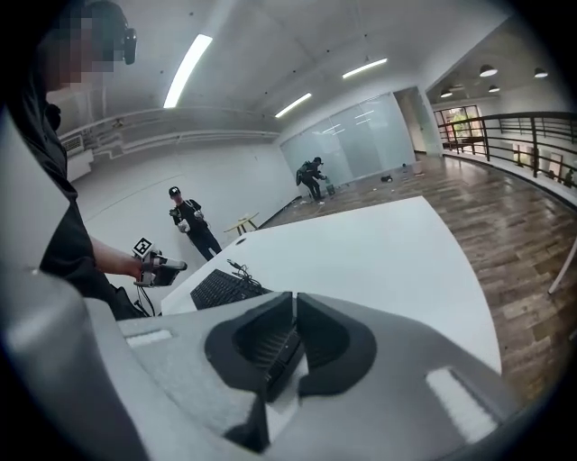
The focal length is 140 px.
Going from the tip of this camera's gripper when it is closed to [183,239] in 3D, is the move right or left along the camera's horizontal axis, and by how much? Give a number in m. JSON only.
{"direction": "left", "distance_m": 2.011}

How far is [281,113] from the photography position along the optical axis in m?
3.283

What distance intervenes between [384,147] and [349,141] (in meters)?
1.158

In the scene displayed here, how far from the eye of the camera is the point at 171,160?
208.6cm

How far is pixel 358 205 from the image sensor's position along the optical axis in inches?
92.68

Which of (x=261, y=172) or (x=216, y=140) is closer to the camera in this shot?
(x=216, y=140)

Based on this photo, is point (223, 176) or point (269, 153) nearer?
point (223, 176)

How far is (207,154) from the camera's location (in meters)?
2.772

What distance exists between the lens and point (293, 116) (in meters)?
4.097

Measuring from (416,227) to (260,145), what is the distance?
5129mm

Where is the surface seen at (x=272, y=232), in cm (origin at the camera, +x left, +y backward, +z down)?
(8.1, -57.9, 1.7)

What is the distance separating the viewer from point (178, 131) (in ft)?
6.594

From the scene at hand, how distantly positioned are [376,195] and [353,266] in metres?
2.778

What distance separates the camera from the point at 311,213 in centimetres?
307.0

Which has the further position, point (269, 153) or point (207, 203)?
point (269, 153)

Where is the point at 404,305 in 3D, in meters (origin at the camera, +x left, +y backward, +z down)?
(-0.139, -0.125, 0.095)

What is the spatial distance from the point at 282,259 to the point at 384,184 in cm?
347.5

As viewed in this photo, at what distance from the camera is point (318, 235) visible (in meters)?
0.388

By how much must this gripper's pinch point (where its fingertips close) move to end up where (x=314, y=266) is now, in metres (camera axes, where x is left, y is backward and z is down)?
(-0.055, -0.173, 0.026)

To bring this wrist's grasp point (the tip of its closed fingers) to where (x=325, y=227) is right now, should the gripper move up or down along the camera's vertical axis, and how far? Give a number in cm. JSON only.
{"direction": "up", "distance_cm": 5.7}

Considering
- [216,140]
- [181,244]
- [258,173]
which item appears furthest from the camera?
[258,173]

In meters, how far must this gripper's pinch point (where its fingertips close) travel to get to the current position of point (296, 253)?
0.251

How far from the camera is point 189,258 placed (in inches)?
85.90

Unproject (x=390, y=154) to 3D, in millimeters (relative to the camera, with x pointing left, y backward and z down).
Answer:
(-3180, -3454, -2387)

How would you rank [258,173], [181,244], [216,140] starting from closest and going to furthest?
[181,244] → [216,140] → [258,173]

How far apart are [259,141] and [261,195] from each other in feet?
6.813

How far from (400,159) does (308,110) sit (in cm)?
348.9
